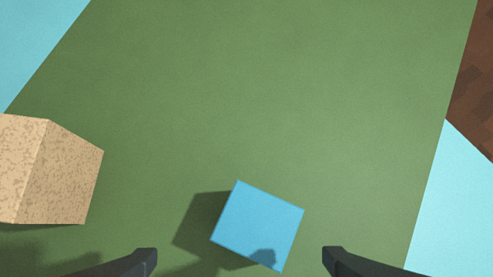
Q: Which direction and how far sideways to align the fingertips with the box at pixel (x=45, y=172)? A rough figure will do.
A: 5 in to the left
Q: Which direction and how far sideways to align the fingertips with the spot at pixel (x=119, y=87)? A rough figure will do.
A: 4 in to the left
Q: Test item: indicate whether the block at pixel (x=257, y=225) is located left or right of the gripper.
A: Right
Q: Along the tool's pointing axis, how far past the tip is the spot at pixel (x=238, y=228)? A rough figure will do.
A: 2 in
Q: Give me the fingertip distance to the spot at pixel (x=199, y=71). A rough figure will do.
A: 8 in
